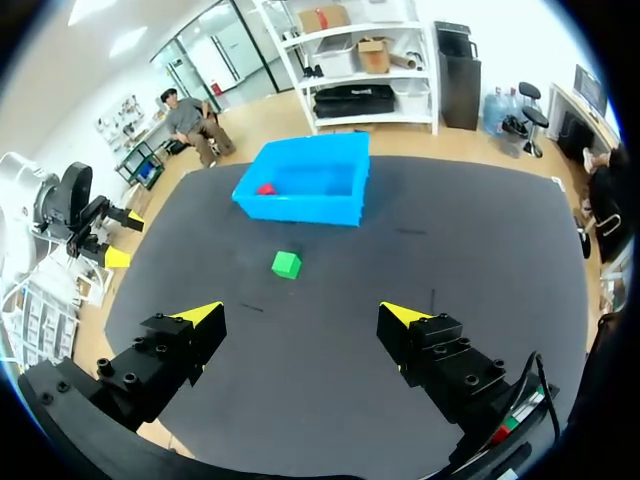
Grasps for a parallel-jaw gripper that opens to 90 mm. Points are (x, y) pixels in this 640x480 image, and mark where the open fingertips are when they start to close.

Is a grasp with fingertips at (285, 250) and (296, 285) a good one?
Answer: Yes

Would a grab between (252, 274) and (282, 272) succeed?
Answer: No

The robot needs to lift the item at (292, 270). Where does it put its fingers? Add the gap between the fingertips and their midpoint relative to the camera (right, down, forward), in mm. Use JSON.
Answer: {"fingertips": [[278, 281], [298, 253]], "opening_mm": 54, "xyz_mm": [-30, 53, 322]}

